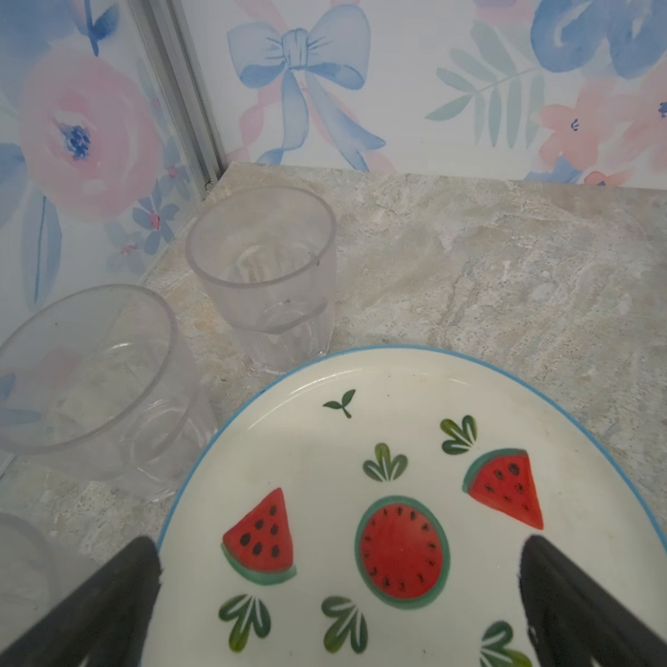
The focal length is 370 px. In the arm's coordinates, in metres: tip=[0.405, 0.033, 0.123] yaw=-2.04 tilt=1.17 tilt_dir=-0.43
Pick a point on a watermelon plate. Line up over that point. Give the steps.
Watermelon plate: pixel (391, 462)
Where the gripper would land: (352, 605)
Error right in the picture ≈ 0.022 m
Error up in the picture ≈ 0.055 m
Picture right, in the arm's axes = (cos(yaw), sin(yaw)) = (cos(-2.04), sin(-2.04)) = (-0.452, -0.892)
Picture up, in the arm's axes = (-sin(yaw), cos(yaw)) = (0.892, -0.452)
Move = error right * picture right + error up * picture up = 0.022 * (-0.452, -0.892) + 0.055 * (0.892, -0.452) = (0.039, -0.044) m
Goal = tip + move = (0.405, 0.033) + (0.039, -0.044) = (0.444, -0.011) m
Distance to move = sqrt(0.039^2 + (-0.044)^2) = 0.059 m
Lined up already (within 0.02 m)? 0.059 >= 0.02, so no
